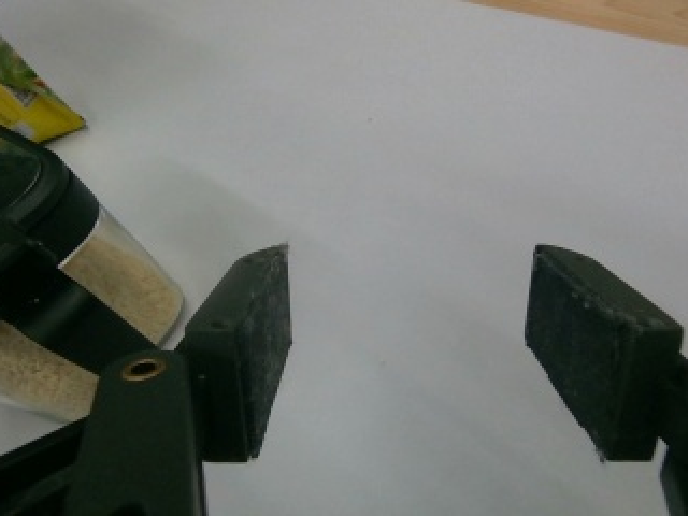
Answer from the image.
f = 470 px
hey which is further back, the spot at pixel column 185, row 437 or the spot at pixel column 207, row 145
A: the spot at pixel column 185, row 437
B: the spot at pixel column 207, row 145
B: the spot at pixel column 207, row 145
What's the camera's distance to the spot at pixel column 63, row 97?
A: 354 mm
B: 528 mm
A: 354 mm
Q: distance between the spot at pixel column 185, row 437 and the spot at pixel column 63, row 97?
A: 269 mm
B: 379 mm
B: 379 mm
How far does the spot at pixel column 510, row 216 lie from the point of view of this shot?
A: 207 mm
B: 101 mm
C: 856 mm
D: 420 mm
A: 207 mm
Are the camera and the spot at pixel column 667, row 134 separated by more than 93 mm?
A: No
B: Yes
B: Yes
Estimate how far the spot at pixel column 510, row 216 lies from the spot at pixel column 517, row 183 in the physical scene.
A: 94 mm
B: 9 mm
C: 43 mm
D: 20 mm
D: 20 mm
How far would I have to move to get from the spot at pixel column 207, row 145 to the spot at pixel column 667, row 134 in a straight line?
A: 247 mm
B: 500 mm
A: 247 mm
